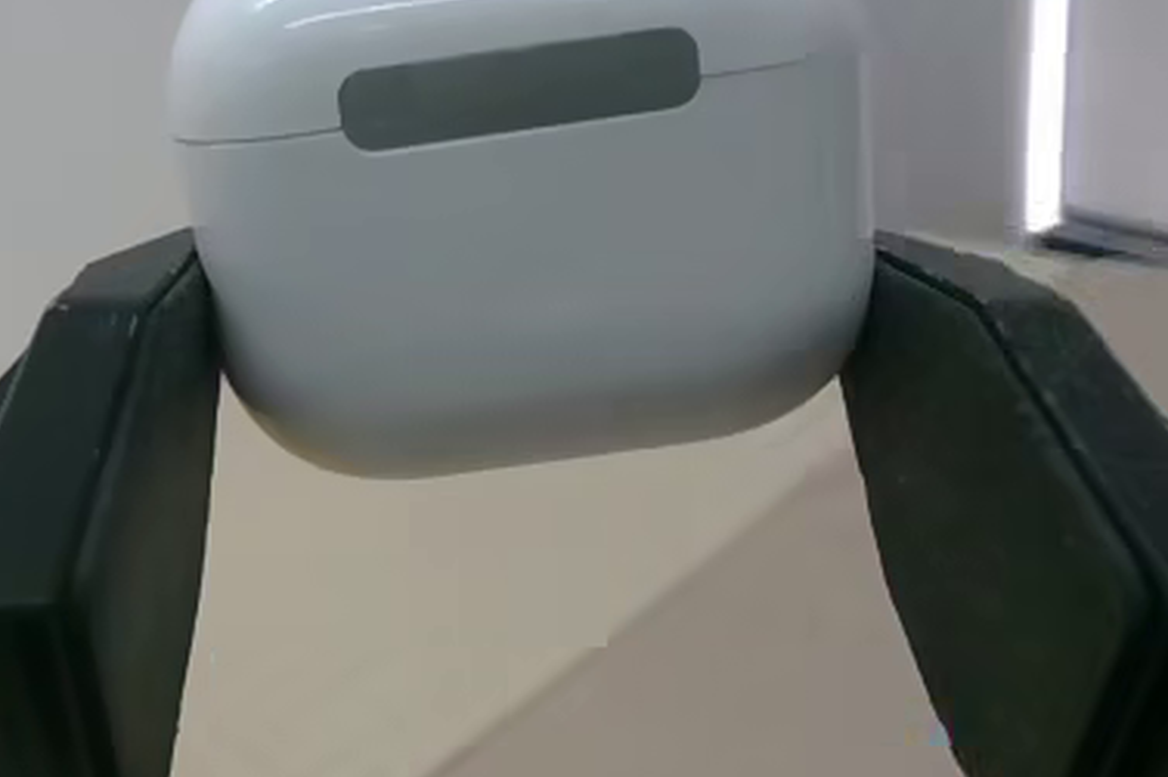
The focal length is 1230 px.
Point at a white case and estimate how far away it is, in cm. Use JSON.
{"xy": [522, 147], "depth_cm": 8.4}
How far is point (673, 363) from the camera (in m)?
0.087
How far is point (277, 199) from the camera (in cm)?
8.5
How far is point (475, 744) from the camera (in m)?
0.352
